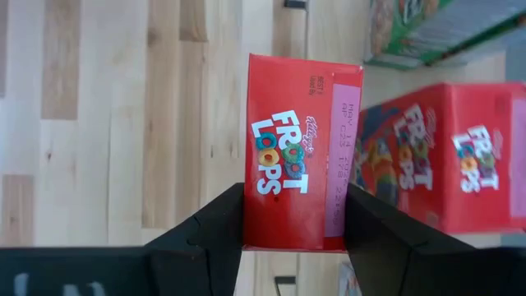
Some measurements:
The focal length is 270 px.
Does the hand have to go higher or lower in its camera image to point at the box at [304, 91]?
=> up
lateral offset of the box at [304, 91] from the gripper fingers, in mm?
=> right by 3
